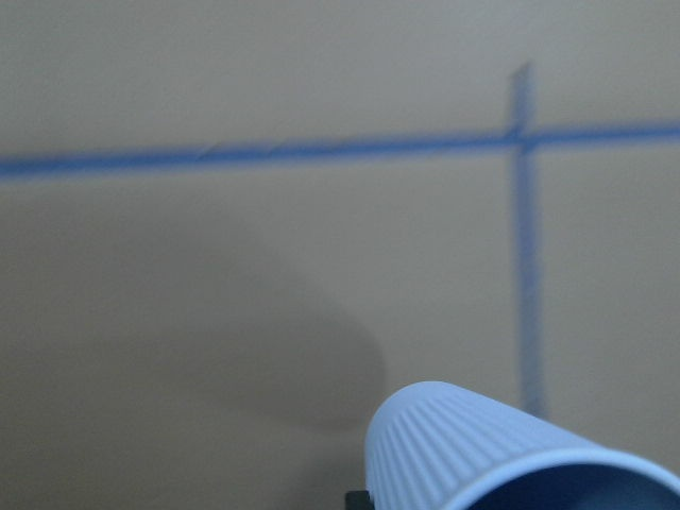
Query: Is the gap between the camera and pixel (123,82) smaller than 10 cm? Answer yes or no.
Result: No
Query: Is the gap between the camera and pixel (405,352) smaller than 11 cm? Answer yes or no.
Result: No
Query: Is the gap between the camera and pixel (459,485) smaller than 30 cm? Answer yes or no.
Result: Yes
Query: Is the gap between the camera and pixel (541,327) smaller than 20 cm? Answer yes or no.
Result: No
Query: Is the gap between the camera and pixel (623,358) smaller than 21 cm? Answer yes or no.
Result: No
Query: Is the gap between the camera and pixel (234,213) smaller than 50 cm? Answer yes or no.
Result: Yes
